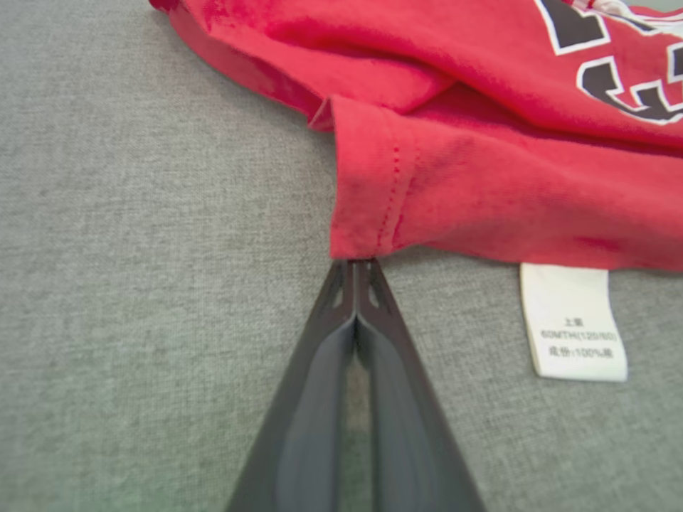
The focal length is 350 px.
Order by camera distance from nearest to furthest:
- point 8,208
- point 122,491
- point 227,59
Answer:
1. point 122,491
2. point 8,208
3. point 227,59

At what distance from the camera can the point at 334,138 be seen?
123 millimetres

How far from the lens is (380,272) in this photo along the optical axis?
9.1 centimetres

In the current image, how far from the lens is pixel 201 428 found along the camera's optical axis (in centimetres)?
7.7

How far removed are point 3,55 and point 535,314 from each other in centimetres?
21.9

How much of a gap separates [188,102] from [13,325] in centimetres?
8.9

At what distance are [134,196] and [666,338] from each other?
0.162 m

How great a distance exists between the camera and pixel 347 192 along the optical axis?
8.3 centimetres

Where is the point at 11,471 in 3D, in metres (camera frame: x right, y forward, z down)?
(-0.068, 0.069, 0.044)

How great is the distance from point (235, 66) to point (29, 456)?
0.123 m

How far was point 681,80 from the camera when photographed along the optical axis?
5.68 inches

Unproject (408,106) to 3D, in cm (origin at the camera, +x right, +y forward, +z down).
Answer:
(2.3, 11.7, -5.1)

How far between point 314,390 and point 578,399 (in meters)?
0.070

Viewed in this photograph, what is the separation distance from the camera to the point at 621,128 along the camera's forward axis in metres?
0.122

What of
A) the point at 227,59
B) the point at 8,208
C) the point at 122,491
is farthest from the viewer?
the point at 227,59

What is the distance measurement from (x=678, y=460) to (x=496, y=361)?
5.1cm

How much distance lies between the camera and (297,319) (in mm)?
90

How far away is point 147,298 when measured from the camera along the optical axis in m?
0.089

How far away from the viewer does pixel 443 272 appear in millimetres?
101

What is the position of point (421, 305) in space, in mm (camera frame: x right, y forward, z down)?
(22, 95, 13)

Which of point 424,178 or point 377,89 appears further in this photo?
point 377,89

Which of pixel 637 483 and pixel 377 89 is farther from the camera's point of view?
pixel 377 89
